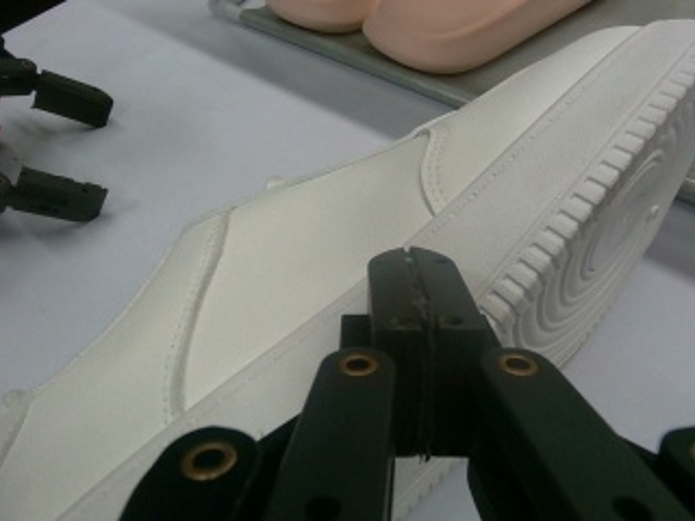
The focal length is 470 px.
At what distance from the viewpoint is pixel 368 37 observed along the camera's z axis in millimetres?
311

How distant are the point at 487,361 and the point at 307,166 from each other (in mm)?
216

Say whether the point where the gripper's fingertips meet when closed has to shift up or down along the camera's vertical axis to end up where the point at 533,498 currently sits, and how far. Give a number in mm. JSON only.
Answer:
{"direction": "down", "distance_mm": 19}

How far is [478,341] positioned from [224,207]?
211 millimetres

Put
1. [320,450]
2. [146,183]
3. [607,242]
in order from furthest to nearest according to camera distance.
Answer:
[146,183], [607,242], [320,450]

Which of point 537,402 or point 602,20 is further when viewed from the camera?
point 602,20

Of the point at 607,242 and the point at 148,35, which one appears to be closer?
the point at 607,242

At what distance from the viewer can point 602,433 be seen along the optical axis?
0.056 m

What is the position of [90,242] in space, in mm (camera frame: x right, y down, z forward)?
(-139, -10, 260)

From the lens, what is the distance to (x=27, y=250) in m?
0.261

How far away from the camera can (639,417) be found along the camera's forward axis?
17.4 cm

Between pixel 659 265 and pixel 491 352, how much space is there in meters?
0.179

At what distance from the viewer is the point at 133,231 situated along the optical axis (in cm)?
26.2

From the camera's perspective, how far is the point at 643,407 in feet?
0.579

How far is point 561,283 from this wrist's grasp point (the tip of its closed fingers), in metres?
0.045

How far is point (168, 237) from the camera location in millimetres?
256

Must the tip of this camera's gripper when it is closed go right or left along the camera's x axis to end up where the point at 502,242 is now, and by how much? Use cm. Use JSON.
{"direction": "right", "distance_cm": 2.3}

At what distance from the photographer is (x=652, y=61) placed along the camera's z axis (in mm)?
131

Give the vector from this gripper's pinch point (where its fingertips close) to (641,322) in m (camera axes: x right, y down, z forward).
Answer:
(0.112, 0.018, 0.082)

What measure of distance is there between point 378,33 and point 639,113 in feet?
0.700

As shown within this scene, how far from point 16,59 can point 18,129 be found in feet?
0.228

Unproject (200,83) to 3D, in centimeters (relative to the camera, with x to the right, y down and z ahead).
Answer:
(-10.1, -12.2, 32.7)

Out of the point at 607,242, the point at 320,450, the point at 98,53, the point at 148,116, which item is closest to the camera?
the point at 320,450

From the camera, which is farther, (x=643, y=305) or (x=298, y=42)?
(x=298, y=42)

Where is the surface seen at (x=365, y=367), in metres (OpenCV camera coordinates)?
(0.003, 0.017, 0.073)

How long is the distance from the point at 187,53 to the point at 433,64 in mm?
184

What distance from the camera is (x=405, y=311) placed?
3.25 inches
